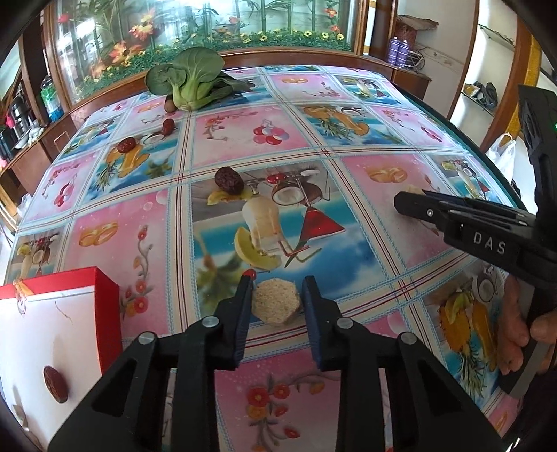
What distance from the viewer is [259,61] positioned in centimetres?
86.9

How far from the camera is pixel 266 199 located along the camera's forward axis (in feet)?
0.553

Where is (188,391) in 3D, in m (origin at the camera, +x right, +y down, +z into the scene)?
(-0.025, 0.046, 0.044)

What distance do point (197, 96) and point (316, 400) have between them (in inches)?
14.46

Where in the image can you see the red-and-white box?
(52,313)

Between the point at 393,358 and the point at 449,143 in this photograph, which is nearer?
the point at 393,358

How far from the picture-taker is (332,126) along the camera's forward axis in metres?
0.245

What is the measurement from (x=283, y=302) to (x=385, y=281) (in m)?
0.073

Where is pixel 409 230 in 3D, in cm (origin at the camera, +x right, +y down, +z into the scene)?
(11.1, 0.1, 15.4)

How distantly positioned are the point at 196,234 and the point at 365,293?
123 millimetres

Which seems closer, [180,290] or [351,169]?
[180,290]

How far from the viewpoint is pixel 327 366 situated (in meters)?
0.064

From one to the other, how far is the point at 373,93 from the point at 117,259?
0.513m

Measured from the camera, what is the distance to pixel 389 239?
0.489 ft

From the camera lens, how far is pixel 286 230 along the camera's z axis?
0.499 feet

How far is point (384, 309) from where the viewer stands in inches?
4.63

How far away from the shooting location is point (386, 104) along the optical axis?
1.074ft

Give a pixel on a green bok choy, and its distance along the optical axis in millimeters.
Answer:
[190,80], 238 millimeters

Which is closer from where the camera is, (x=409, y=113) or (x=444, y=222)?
(x=444, y=222)
